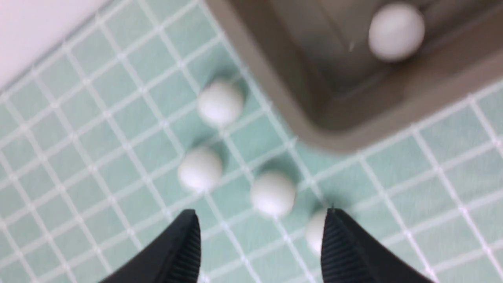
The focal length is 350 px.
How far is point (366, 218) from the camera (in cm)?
30.4
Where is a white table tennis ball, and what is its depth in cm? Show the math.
Pixel: (397, 24)
Endpoints: (369, 32), (424, 32)
Apparent size = 424 - 369 = 55 px
True size ≈ 3.8 cm
Depth = focal length × true size / apparent size = 350 × 3.8 / 55 = 24.2 cm
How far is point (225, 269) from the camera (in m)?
0.34
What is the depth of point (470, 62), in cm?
19.9
